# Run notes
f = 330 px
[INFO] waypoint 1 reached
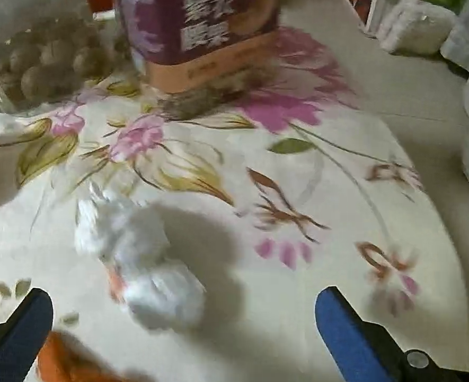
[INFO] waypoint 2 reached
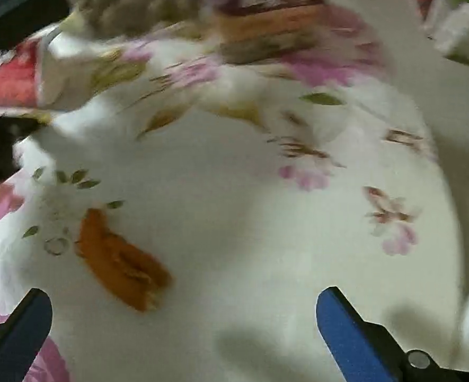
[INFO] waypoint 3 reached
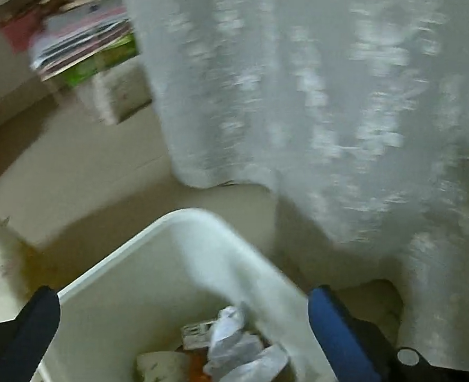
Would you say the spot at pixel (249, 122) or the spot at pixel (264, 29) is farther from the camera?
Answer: the spot at pixel (249, 122)
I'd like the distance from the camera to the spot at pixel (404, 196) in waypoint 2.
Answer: approx. 19.2 centimetres
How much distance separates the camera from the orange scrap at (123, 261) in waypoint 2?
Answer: approx. 15.4 centimetres
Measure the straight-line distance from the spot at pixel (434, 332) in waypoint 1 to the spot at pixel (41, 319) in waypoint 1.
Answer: approx. 18.8 centimetres
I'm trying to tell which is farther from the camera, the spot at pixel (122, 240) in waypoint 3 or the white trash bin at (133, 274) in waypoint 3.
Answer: the spot at pixel (122, 240) in waypoint 3
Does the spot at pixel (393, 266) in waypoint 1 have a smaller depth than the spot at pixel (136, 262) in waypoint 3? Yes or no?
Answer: yes
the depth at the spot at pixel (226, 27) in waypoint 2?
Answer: approx. 20.7 centimetres
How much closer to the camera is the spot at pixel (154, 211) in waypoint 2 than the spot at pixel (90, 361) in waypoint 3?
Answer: 13.5 centimetres
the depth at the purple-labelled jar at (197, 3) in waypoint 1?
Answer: approx. 14.0 centimetres
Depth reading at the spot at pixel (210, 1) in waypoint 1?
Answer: approx. 14.3 centimetres
